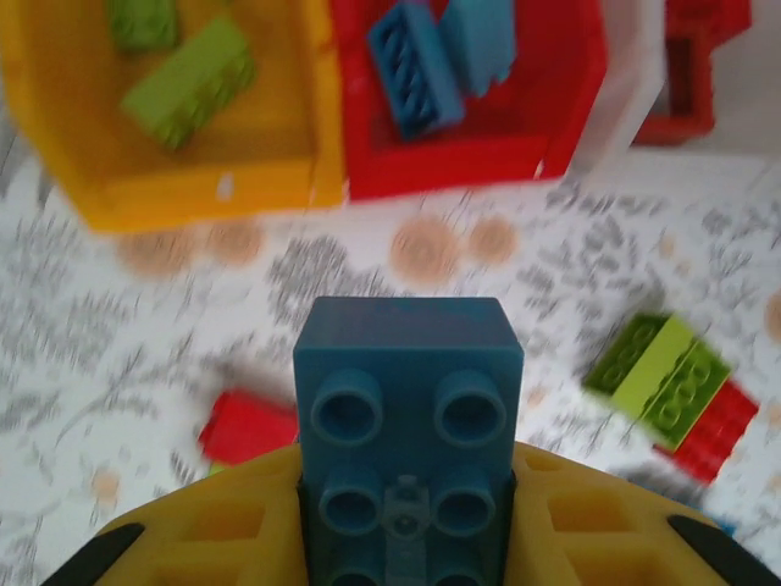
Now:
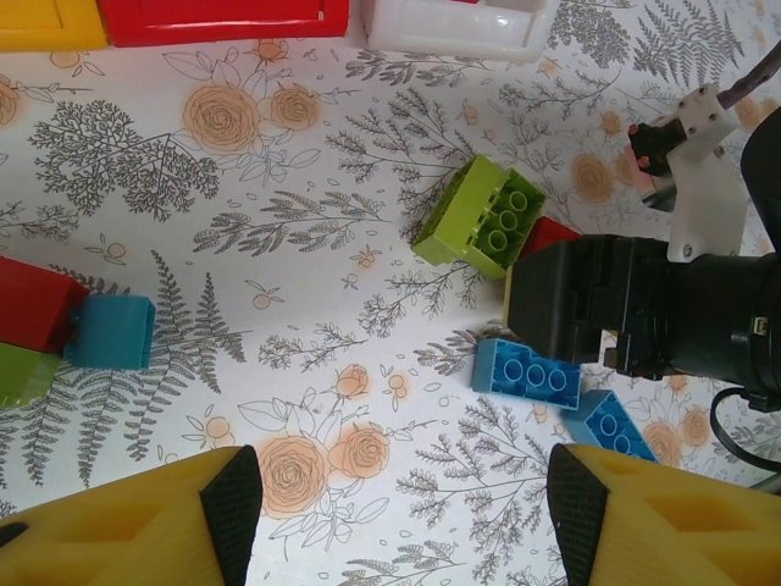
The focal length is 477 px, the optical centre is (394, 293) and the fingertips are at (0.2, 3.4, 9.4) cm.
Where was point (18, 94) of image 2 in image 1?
[263, 238]
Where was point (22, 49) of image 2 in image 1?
[274, 206]
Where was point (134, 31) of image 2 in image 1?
[368, 187]
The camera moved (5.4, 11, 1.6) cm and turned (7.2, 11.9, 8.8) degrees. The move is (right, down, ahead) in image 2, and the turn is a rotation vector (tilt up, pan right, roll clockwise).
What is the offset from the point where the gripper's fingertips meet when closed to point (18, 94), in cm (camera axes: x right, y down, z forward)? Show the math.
In image 1: (263, 238)
Lens distortion: small
Without the rotation = (263, 238) rotated by (-7.2, -11.9, -8.8) degrees = (146, 326)
Shift in y = 326 - 94 = 232 px
Pixels from centre = 326 - 293 = 33 px
Depth = (focal length × move down - pixels from centre × move ahead) / shift = (477 × 11 - 33 × 1.6) / 232 = (5247 - 52.8) / 232 = 5194.2 / 232 = 22.4 cm
Right of the camera ≈ -17.9 cm
Down from the camera ≈ -9.5 cm
From the fingertips = (right, down, depth) - fingertips = (-17.9, -9.5, 22.4) - (0.2, 3.4, 9.4) = (-18.1, -12.9, 13.0) cm
Between the fingers? no
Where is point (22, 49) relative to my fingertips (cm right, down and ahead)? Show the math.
In image 1: (274, 206)
Lens distortion: small
Without the rotation = (274, 206) rotated by (-7.2, -11.9, -8.8) degrees = (155, 291)
Shift in y = 291 - 49 = 242 px
Pixels from centre = 291 - 293 = -2 px
Depth = (focal length × move down - pixels from centre × move ahead) / shift = (477 × 11 - (-2) × 1.6) / 242 = (5247 - (-3.2)) / 242 = 5250.2 / 242 = 21.7 cm
Right of the camera ≈ -17.1 cm
Down from the camera ≈ -11.2 cm
From the fingertips = (right, down, depth) - fingertips = (-17.1, -11.2, 21.7) - (0.2, 3.4, 9.4) = (-17.3, -14.6, 12.3) cm
Between the fingers? no
